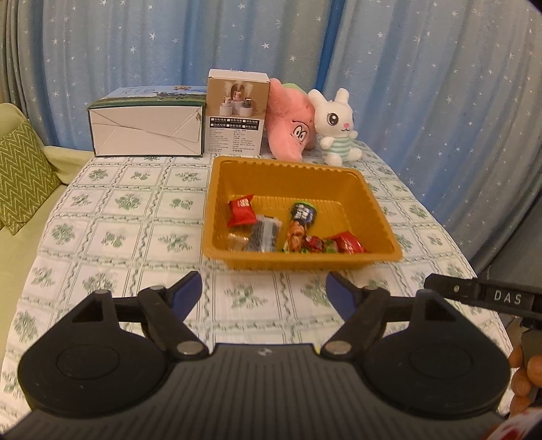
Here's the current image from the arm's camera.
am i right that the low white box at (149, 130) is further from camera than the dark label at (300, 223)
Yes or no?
Yes.
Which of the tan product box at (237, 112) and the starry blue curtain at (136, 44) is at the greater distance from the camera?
The starry blue curtain is farther.
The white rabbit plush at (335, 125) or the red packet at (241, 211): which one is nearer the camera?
The red packet, I think.
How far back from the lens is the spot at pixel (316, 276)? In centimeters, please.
Estimated at 34.4 cm.
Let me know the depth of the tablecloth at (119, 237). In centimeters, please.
33.8 cm from the camera.
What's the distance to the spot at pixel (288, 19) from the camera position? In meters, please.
Around 0.556 m.
